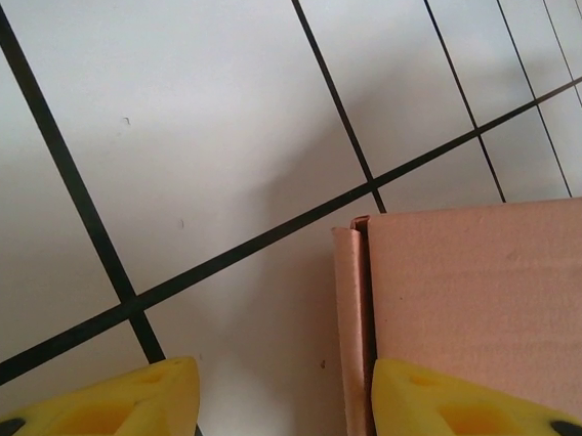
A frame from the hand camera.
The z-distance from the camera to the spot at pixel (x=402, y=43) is nineteen centimetres.
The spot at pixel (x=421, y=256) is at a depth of ten centimetres.
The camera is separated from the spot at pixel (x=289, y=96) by fourteen centimetres.
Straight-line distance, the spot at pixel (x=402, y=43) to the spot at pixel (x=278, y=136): ten centimetres.
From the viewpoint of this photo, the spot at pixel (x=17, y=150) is nine centimetres away.
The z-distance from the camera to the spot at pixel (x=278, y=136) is thirteen centimetres.
